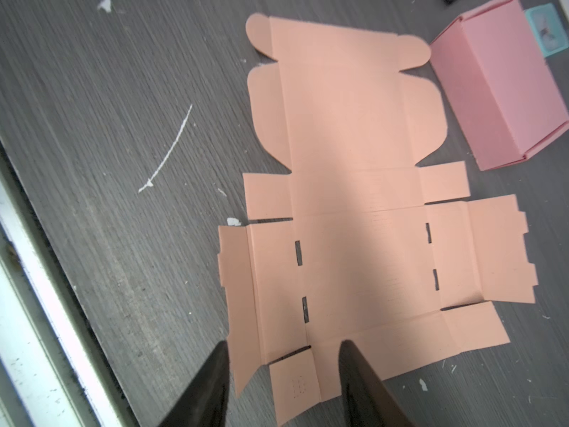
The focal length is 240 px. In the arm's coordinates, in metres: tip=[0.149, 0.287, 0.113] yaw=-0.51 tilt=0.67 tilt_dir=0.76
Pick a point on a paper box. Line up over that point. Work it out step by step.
Paper box: at (492, 72)
Where the gripper would land: (254, 306)
Error right in the image ≈ 0.234 m
Error up in the image ≈ 0.210 m
Image right, in the arm's axes = (cos(yaw), sin(yaw)) = (cos(-0.51), sin(-0.51)) = (0.873, -0.488)
Image up, in the arm's axes = (-sin(yaw), cos(yaw)) = (0.488, 0.873)
Move = error right × image right + error up × image up = 0.234 × (0.873, -0.488) + 0.210 × (0.488, 0.873) = (0.307, 0.069) m
Goal = tip + move = (0.149, 0.287) + (0.307, 0.069) = (0.456, 0.356) m
Distance to move = √(0.307² + 0.069²) = 0.315 m
Lined up to begin with (within 0.02 m)? 0.315 ≥ 0.02, so no
